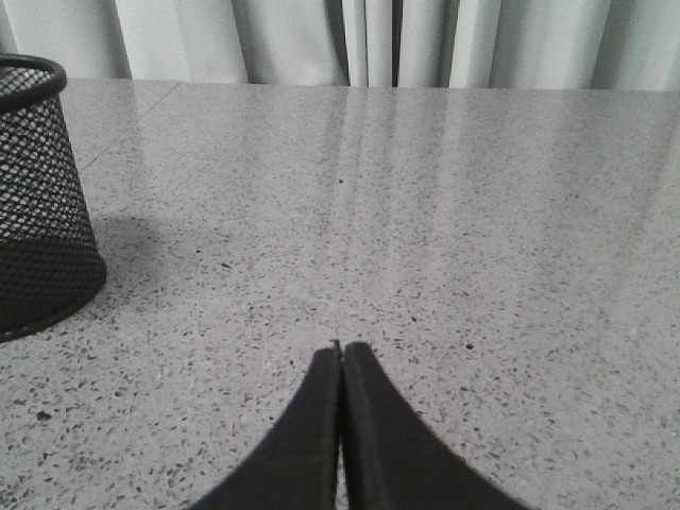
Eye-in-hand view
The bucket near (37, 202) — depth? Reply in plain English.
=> Approximately 208 millimeters.
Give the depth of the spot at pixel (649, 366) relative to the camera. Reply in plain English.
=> Somewhere near 212 millimeters.
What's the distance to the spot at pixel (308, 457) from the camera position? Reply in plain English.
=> The spot at pixel (308, 457) sits about 72 millimeters away.
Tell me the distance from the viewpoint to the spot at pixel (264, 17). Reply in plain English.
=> 597 millimeters or so.
